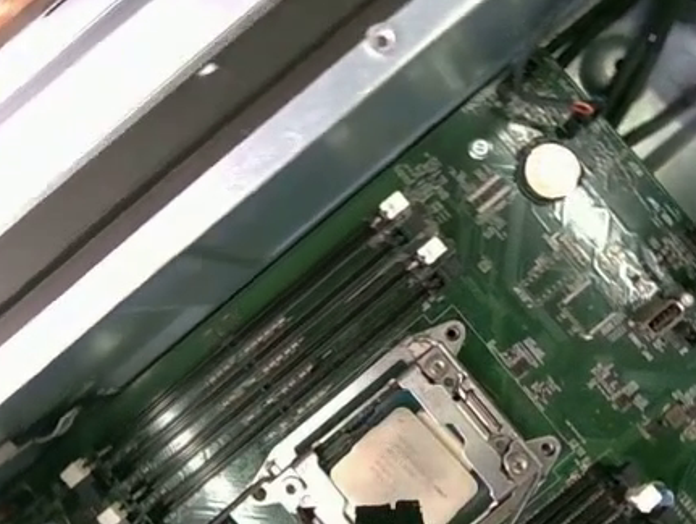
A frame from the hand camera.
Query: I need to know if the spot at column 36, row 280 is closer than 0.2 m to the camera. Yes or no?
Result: yes
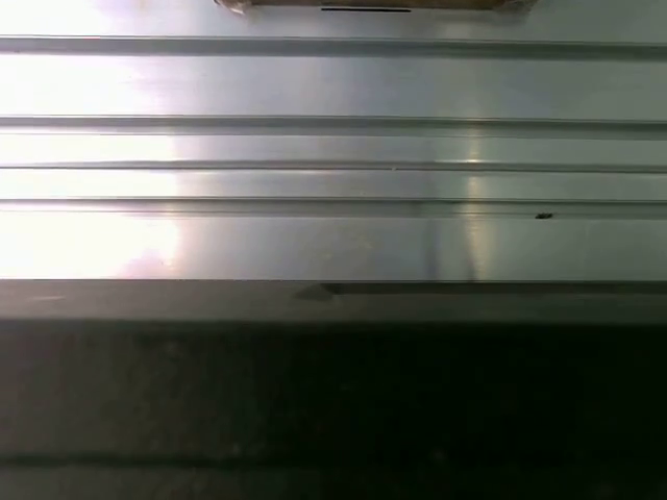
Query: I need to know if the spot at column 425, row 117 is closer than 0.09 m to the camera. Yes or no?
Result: no
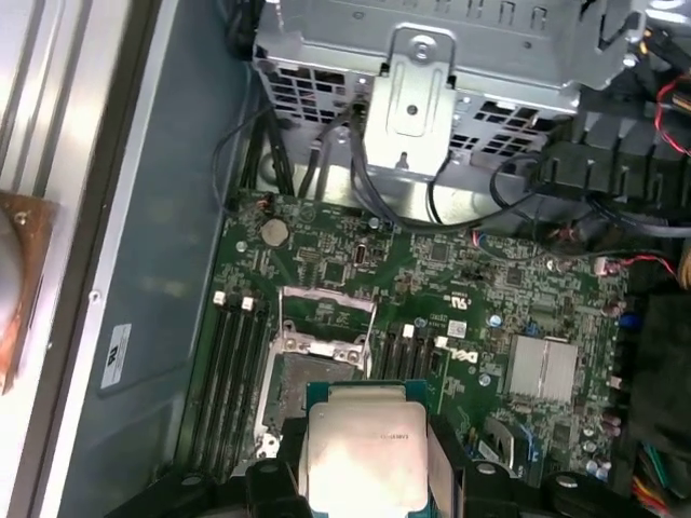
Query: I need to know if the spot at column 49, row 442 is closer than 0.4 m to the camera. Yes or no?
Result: yes
